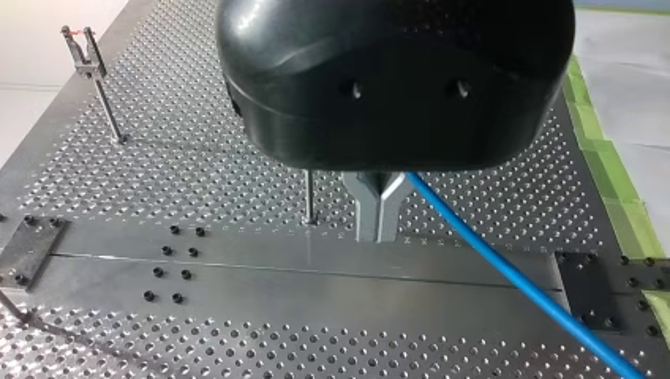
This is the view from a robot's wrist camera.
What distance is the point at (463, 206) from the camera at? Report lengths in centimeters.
~61.2 centimeters.
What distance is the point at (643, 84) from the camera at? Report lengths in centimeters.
~81.4 centimeters.
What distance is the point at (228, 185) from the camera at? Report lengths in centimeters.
~62.4 centimeters.
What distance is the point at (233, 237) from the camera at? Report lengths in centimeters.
~56.6 centimeters.
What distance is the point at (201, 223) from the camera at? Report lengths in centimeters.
~57.9 centimeters.
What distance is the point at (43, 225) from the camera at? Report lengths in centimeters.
~56.5 centimeters.
